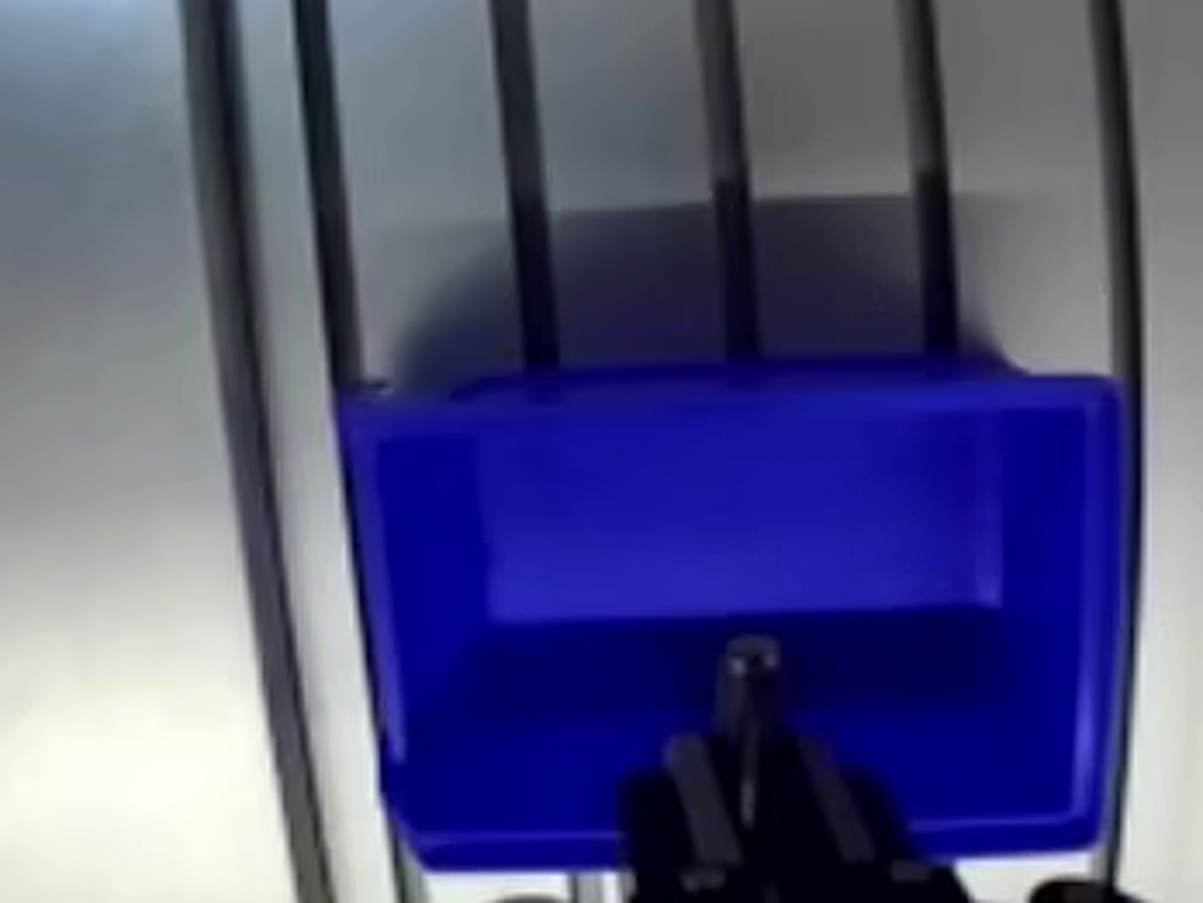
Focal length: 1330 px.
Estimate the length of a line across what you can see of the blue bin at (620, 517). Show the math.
Physical span ≈ 16.9 cm
Edge pixels: (370, 626), (1123, 602)
Apparent span = √((1123 - 370)² + (626 - 602)²) = 753 px
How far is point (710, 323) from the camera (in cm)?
31.7
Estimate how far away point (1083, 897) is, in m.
0.13
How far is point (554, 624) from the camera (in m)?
0.34
